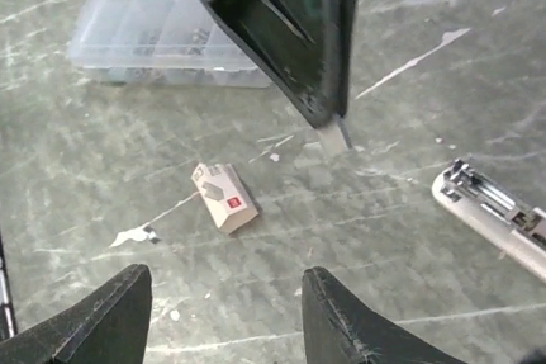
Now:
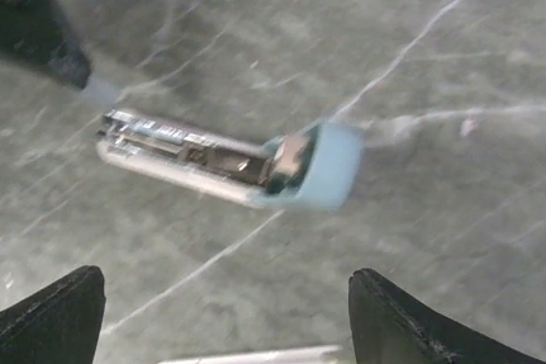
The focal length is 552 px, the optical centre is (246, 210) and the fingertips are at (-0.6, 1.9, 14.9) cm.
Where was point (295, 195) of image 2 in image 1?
out of view
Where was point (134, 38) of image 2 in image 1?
[494, 120]
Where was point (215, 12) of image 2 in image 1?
out of view
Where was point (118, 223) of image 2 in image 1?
[419, 248]
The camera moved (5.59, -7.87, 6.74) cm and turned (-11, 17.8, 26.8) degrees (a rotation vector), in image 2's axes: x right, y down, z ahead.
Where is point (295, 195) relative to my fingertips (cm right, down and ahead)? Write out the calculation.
In image 1: out of view, so can't triangulate
Depth by eye ≈ 18.2 cm
Right of the camera = (x − centre x) × depth / focal length = (295 − 246) × 18.2 / 552 = 1.6 cm
Down from the camera = (y − centre y) × depth / focal length = (195 − 210) × 18.2 / 552 = -0.5 cm
Offset = (right, down, depth) − fingertips = (1.6, -0.5, 18.2) − (-0.6, 1.9, 14.9) = (2.2, -2.4, 3.3) cm
Between the fingers? no
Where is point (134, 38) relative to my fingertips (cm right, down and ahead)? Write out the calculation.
In image 1: (494, 120)
Lens distortion: small
Without the rotation = (494, 120) rotated by (11, -17.8, -26.8) degrees = (233, -45)
Disparity in x = 233 − 134 = 99 px
Pixels from centre = 233 − 246 = -13 px
Depth = (focal length × move right − pixels from centre × move ahead) / disparity = (552 × 5.59 − (-13) × 6.74) / 99 = (3085.68 − (-87.62)) / 99 = 3173.3 / 99 = 32.1 cm
Right of the camera = (x − centre x) × depth / focal length = (134 − 246) × 32.1 / 552 = -6.5 cm
Down from the camera = (y − centre y) × depth / focal length = (38 − 210) × 32.1 / 552 = -10.0 cm
Offset = (right, down, depth) − fingertips = (-6.5, -10.0, 32.1) − (-0.6, 1.9, 14.9) = (-5.9, -11.9, 17.2) cm
Between the fingers? no
